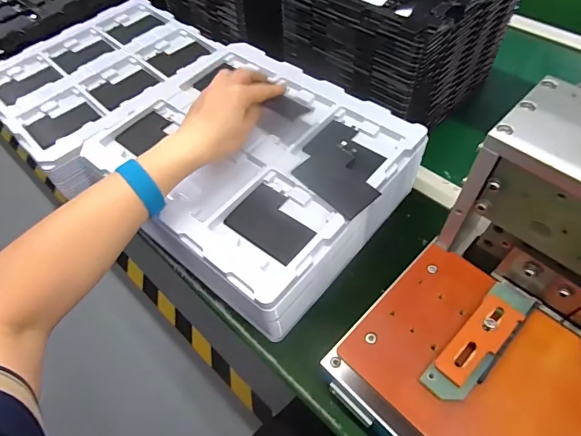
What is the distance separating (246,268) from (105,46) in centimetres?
50.7

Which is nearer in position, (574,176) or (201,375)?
(574,176)

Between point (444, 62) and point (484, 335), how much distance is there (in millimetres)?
333

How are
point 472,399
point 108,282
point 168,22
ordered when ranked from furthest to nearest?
point 108,282, point 168,22, point 472,399

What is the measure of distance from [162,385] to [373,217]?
2.234ft

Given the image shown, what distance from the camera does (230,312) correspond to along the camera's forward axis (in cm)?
45.1

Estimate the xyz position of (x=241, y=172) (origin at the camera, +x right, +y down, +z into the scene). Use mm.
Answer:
(-56, -51, 440)

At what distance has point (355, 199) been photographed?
39.8cm

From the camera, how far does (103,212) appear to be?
1.086 feet

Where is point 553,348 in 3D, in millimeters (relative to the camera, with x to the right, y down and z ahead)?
(201, 100, 298)

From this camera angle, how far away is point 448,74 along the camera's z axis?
0.512m

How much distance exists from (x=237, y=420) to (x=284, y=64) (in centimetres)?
83.8

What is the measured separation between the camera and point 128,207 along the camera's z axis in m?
0.343

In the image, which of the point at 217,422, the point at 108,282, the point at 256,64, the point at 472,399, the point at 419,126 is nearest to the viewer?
the point at 472,399

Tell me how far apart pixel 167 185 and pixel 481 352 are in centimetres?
30.2

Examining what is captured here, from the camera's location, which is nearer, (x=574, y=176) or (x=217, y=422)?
(x=574, y=176)

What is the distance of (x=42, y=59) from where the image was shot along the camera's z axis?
62.6 cm

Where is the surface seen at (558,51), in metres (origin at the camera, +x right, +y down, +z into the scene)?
(0.468, -0.290, 0.678)

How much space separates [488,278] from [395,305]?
8.0 centimetres

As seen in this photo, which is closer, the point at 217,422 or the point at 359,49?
the point at 359,49

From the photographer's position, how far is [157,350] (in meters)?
0.989

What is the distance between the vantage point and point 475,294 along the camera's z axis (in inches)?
12.71

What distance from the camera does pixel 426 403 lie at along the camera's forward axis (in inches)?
11.19
